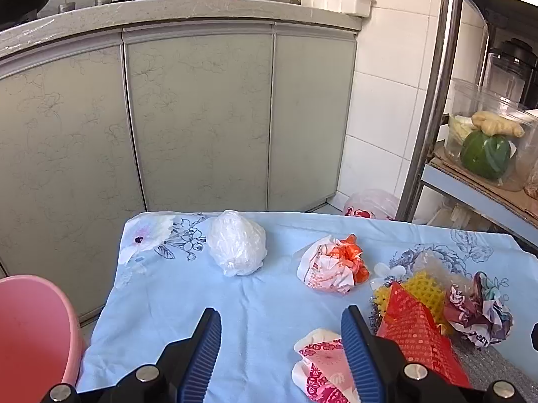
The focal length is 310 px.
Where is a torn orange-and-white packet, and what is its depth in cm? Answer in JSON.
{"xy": [331, 264], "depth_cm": 28.1}
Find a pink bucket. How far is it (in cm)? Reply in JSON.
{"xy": [36, 323], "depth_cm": 28.6}
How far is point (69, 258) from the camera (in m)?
0.603
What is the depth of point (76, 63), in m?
0.413
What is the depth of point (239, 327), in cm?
26.1
